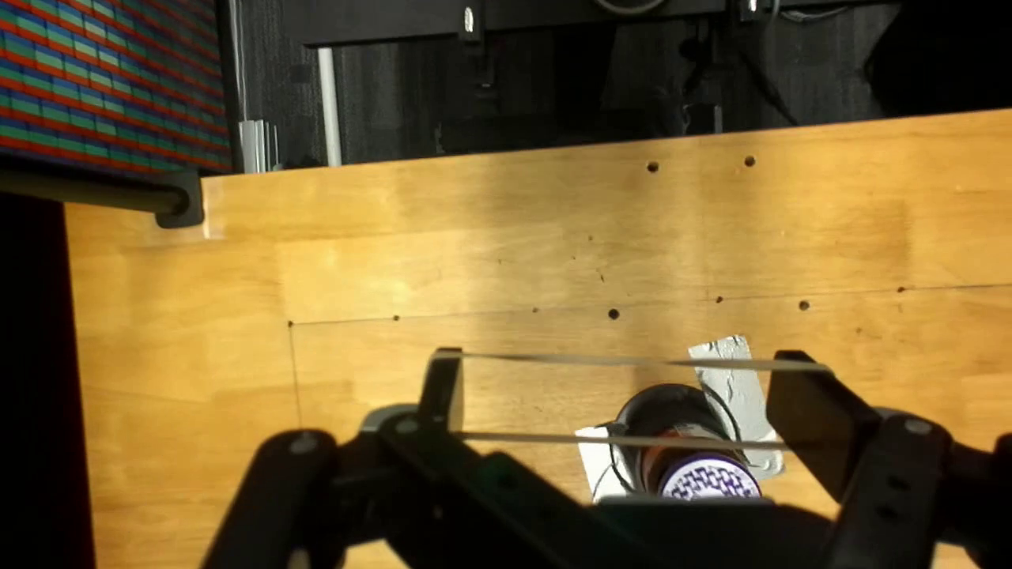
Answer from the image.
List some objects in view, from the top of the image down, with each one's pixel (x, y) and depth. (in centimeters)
1. silver duct tape strip: [737, 397], 50.0 cm
2. black round holder: [655, 410], 48.2 cm
3. silver duct tape strip: [607, 472], 52.1 cm

